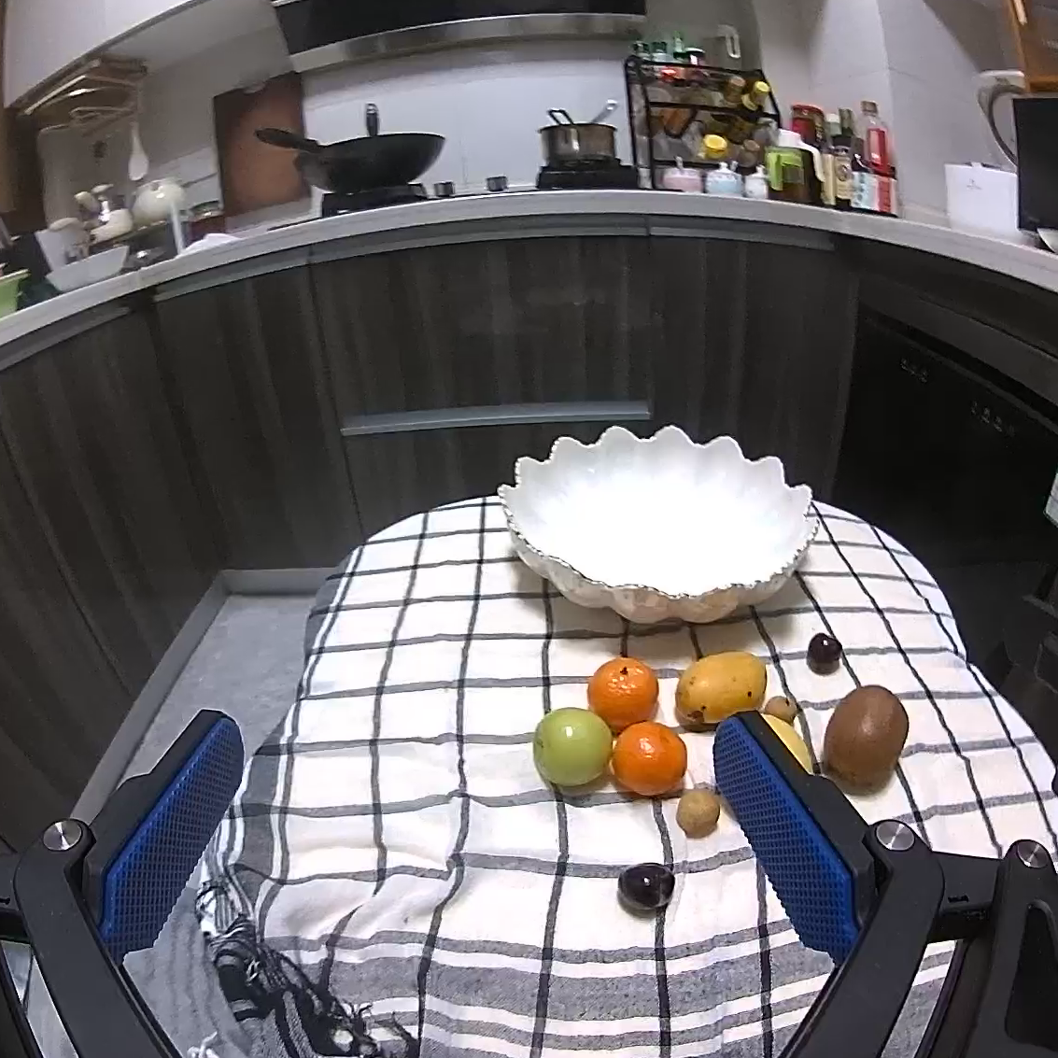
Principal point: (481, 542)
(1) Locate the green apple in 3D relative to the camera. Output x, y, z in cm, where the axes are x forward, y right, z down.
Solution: (31.2, 5.4, 11.1)
